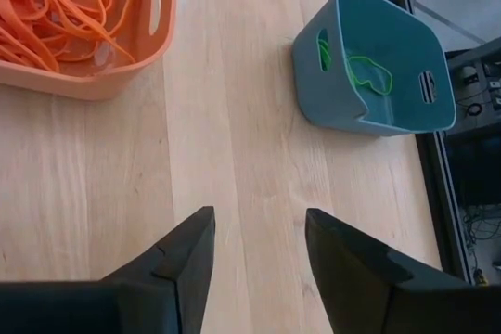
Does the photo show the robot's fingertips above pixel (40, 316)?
Yes
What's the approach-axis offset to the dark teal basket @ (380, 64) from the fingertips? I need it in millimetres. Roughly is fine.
About 244 mm
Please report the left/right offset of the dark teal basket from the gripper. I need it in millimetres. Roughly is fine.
Right by 146 mm
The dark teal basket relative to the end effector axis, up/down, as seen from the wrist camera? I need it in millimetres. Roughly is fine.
Up by 48 mm
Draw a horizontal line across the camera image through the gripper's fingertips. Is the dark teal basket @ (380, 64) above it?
Yes
